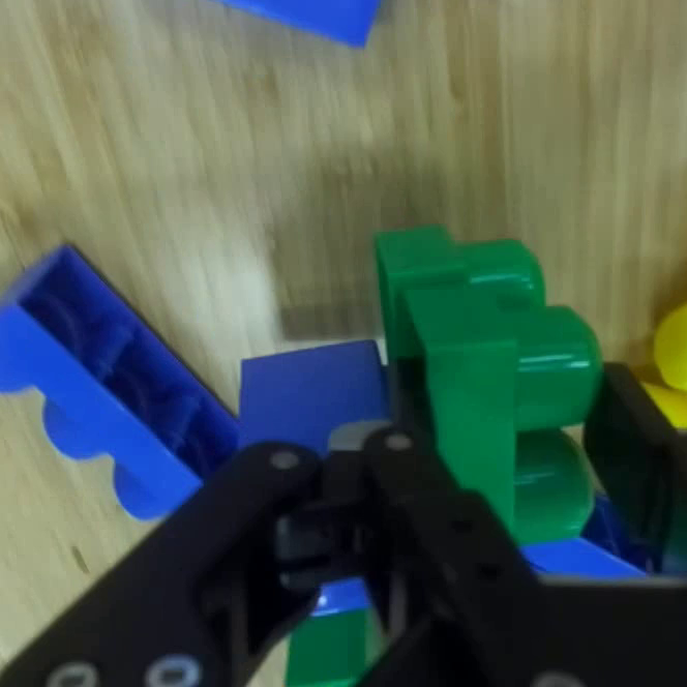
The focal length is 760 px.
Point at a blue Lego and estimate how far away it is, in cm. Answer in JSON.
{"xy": [61, 341], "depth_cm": 21.3}
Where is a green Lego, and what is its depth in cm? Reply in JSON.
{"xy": [507, 352], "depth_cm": 14.8}
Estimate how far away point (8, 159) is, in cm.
21.3
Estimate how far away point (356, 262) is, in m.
0.228
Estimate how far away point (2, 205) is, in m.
0.221
